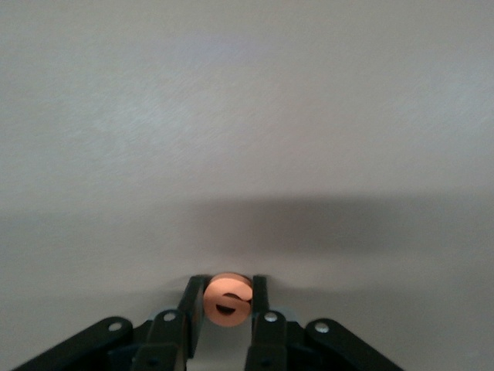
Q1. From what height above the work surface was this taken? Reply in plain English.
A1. The camera is at 16.0 cm.

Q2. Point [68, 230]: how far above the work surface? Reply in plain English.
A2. It's 0.0 cm up.

